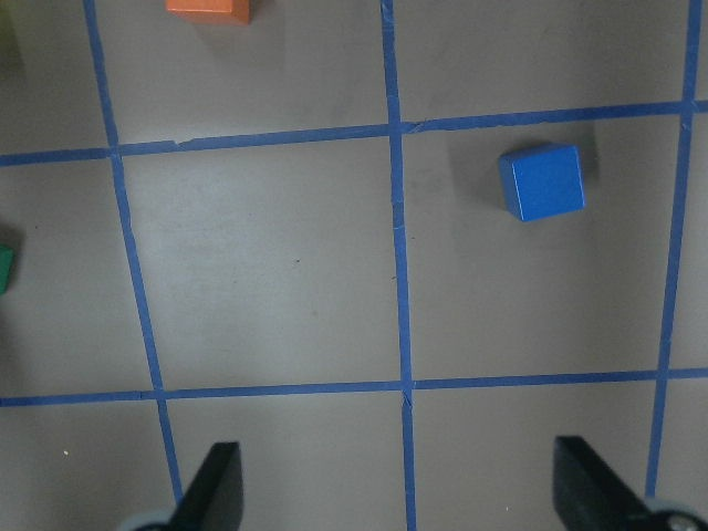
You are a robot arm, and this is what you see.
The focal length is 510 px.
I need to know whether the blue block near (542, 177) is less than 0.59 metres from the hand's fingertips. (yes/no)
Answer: yes
